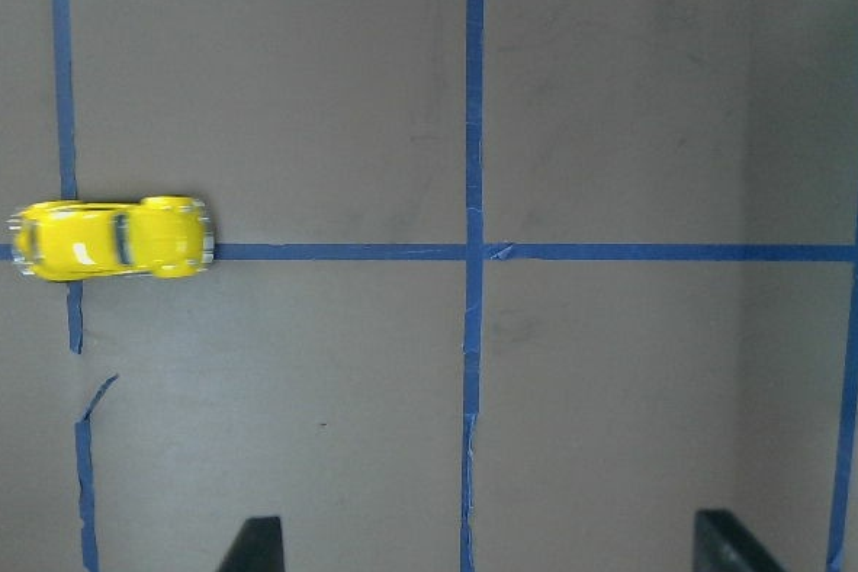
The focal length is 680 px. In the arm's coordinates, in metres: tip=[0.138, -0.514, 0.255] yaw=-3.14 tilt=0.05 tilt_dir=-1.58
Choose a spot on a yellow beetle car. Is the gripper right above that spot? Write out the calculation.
Yellow beetle car: at (64, 240)
Going straight down, the gripper lands at: (454, 351)
Error right in the picture ≈ -0.223 m
Error up in the picture ≈ 0.075 m
Picture right, in the arm's axes = (cos(yaw), sin(yaw)) = (cos(-3.14), sin(-3.14)) = (-1.000, -0.002)
Picture up, in the arm's axes = (-sin(yaw), cos(yaw)) = (0.002, -1.000)
Move = error right · picture right + error up · picture up = -0.223 · (-1.000, -0.002) + 0.075 · (0.002, -1.000) = (0.223, -0.075) m
Goal = tip + move = (0.138, -0.514) + (0.223, -0.075) = (0.361, -0.589) m
Length of the move = √(0.223² + (-0.075)²) = 0.235 m
Lined up (within 0.02 m)? 0.235 ≥ 0.02, so no
